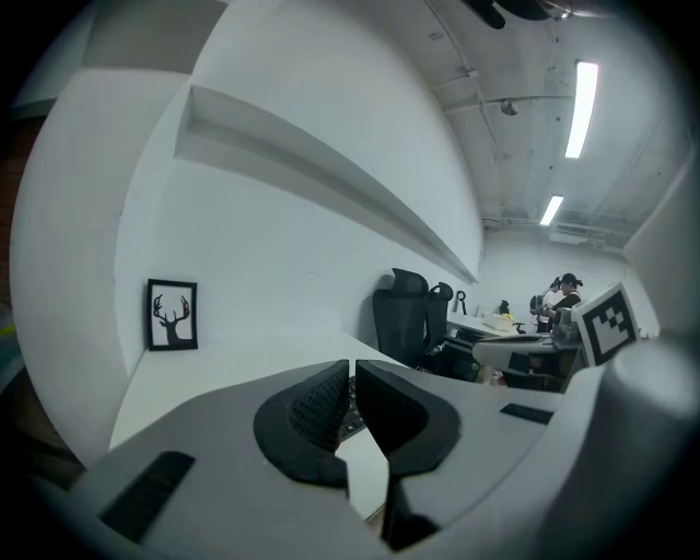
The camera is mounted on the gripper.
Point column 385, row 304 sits 35.5 inches from the camera.
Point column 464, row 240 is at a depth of 73.8 inches.
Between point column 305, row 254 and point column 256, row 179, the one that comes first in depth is point column 256, row 179.
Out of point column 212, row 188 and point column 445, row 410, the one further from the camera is point column 212, row 188.
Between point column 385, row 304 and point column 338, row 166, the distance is 28.1 inches.
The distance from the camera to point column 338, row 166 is 22.7 inches.
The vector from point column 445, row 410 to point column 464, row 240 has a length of 94.3 inches.
